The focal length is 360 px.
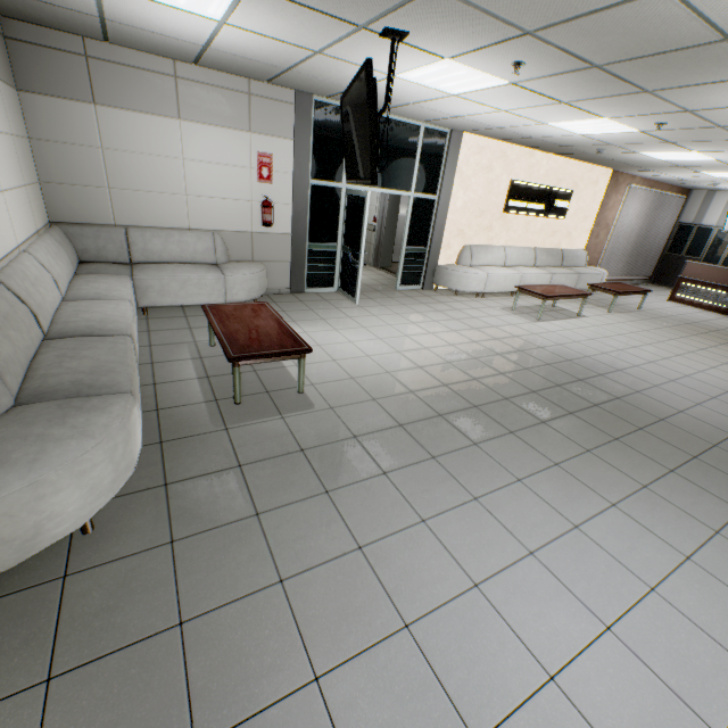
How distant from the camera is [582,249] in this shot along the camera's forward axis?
11.1m

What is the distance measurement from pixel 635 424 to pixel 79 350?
212 inches

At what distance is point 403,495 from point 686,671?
5.54ft

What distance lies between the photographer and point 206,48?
4.36 metres

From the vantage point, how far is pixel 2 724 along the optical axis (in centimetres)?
140

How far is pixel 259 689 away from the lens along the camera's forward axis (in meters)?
1.58

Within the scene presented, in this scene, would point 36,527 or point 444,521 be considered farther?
point 444,521

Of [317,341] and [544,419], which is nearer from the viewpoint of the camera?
[544,419]

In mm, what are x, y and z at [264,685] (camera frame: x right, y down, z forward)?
(-436, 1407, 1594)

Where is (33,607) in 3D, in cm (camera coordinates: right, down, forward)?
(-160, 118, 176)

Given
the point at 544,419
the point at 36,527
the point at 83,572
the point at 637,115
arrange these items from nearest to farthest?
the point at 36,527 < the point at 83,572 < the point at 544,419 < the point at 637,115

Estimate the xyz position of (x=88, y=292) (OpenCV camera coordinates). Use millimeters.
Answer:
(-3046, -785, 4020)

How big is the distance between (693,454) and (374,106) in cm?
445

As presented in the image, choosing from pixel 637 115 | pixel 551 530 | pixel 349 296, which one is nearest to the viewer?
pixel 551 530

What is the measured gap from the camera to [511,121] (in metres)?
6.04

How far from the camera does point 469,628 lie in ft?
6.24

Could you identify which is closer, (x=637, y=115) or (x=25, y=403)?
(x=25, y=403)

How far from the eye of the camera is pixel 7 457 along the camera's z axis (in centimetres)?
177

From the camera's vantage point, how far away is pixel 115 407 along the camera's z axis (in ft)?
7.46

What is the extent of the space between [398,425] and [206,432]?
1.72 meters

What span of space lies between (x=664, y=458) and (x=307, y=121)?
675 centimetres

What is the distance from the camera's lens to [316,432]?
3254mm

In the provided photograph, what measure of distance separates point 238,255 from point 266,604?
579 centimetres
